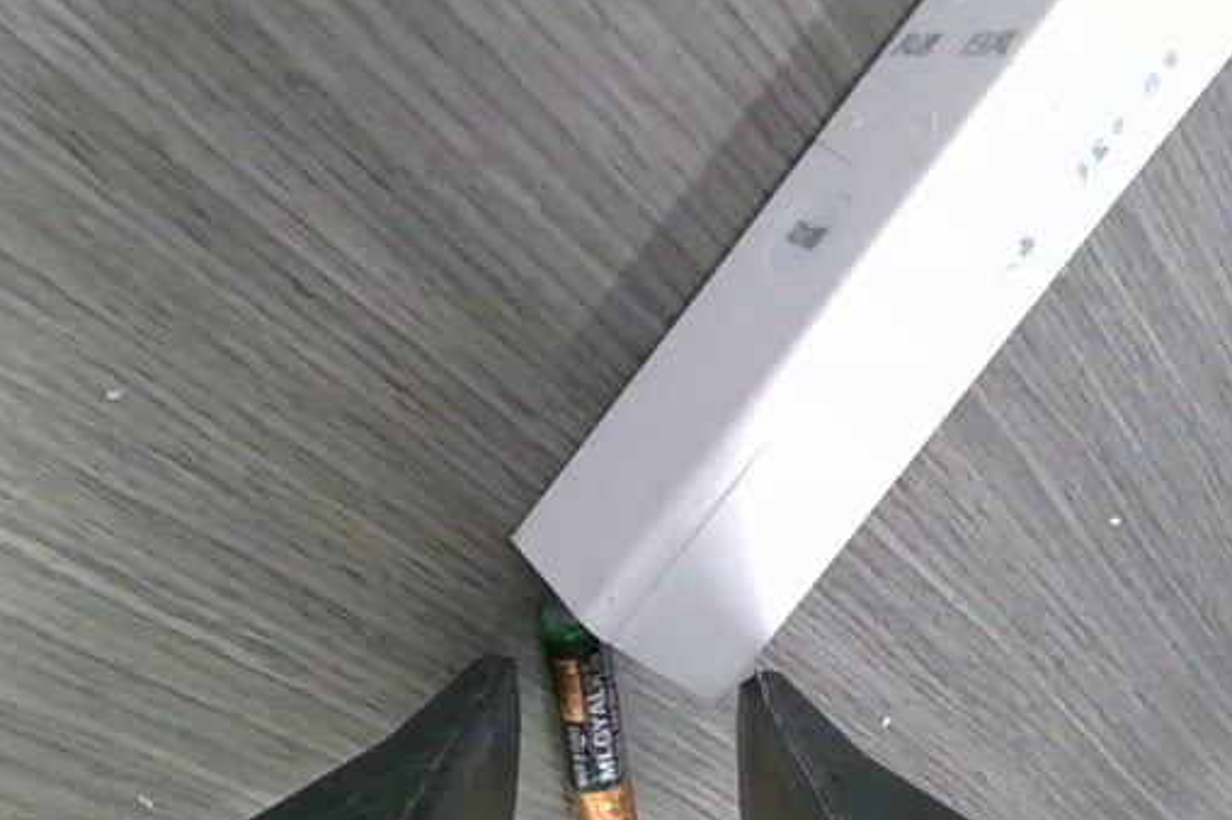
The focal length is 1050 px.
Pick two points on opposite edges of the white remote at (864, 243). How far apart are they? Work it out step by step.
Real size: about 3.5 cm
Endpoints: (786, 182), (998, 349)
Apparent size = sqrt((998 - 786)^2 + (349 - 182)^2) = 270 px
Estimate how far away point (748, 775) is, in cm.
13.4
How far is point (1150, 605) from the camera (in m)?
0.213
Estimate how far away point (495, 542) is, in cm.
14.3
